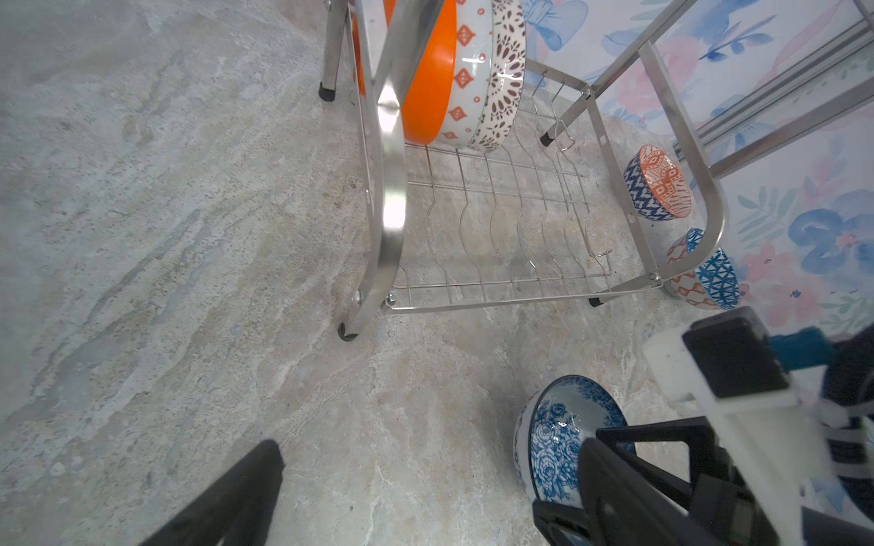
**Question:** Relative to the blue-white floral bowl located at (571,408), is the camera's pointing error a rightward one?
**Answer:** no

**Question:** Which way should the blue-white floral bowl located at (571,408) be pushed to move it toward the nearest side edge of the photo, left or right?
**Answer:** right

